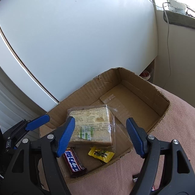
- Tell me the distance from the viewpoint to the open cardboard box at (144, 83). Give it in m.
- 0.174 m
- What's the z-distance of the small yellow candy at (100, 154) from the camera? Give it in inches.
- 6.3 in
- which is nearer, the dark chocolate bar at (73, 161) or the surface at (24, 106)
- the dark chocolate bar at (73, 161)
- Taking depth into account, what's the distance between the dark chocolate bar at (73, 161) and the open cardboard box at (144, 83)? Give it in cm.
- 21.9 cm
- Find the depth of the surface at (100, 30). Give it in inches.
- 7.8 in
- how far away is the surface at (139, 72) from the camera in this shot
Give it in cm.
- 42.7 cm
